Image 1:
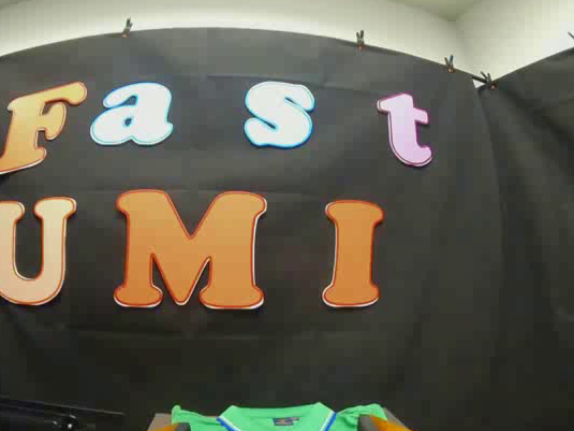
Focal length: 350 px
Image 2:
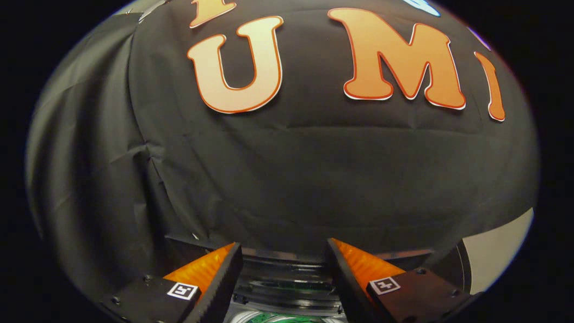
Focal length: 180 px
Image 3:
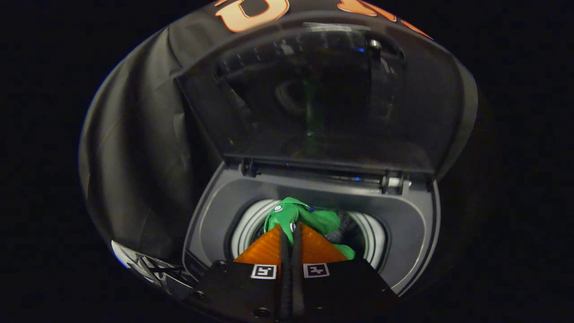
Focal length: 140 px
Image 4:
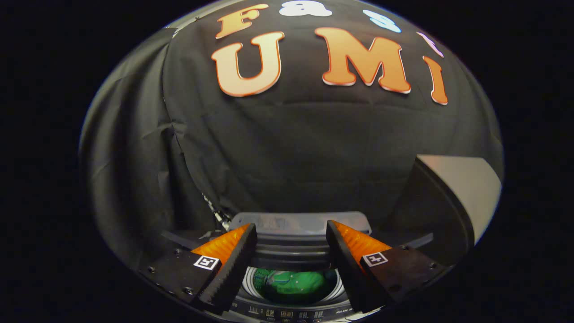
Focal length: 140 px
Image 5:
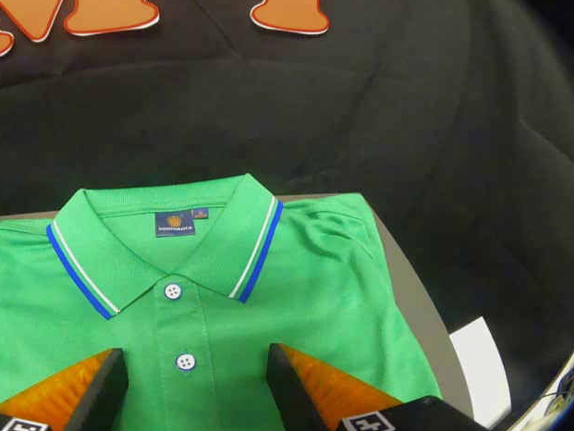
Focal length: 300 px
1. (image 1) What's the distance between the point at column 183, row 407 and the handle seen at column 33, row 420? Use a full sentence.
The point at column 183, row 407 and the handle seen at column 33, row 420 sit about 432mm from each other.
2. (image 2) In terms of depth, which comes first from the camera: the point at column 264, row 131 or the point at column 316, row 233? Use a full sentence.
The nearer to the camera, of the point at column 264, row 131 and the point at column 316, row 233, is the point at column 264, row 131.
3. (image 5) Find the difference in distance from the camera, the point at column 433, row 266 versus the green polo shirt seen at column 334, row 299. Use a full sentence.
The depth of the point at column 433, row 266 exceeds that of the green polo shirt seen at column 334, row 299 by 984mm.
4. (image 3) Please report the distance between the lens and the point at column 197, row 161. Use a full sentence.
The estimated depth of the point at column 197, row 161 from the camera is 570mm.
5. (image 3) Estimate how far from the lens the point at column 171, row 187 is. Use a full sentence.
The point at column 171, row 187 has a depth from the camera of 458mm.
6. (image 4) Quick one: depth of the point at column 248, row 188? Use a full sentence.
The z-distance from the camera to the point at column 248, row 188 is 695mm.
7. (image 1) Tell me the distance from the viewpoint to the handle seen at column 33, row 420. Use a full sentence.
The handle seen at column 33, row 420 is at a depth of 381mm.
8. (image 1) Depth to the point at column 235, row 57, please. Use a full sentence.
The picture puts the point at column 235, row 57 at a depth of 966mm.
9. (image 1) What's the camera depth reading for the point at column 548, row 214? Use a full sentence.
The z-distance from the camera to the point at column 548, row 214 is 913mm.
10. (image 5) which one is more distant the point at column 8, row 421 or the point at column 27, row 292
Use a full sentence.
Of the two, the point at column 8, row 421 and the point at column 27, row 292, the farther is the point at column 27, row 292.
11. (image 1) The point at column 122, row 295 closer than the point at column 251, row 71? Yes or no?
Yes
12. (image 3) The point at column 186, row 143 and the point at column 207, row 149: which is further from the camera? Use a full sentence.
When the point at column 186, row 143 and the point at column 207, row 149 are compared by camera distance, the farther is the point at column 207, row 149.
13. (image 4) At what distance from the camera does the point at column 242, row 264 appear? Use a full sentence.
From where the picture was taken, the point at column 242, row 264 is about 79mm away.
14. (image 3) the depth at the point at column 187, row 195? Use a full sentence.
Measured from the camera, the point at column 187, row 195 is 532mm away.
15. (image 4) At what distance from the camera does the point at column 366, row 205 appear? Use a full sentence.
The camera is separated from the point at column 366, row 205 by 648mm.
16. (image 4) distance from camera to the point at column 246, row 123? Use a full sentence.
From the lens, the point at column 246, row 123 is about 518mm away.
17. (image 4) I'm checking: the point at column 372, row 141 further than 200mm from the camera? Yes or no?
Yes
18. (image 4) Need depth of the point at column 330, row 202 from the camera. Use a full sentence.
The estimated depth of the point at column 330, row 202 from the camera is 666mm.
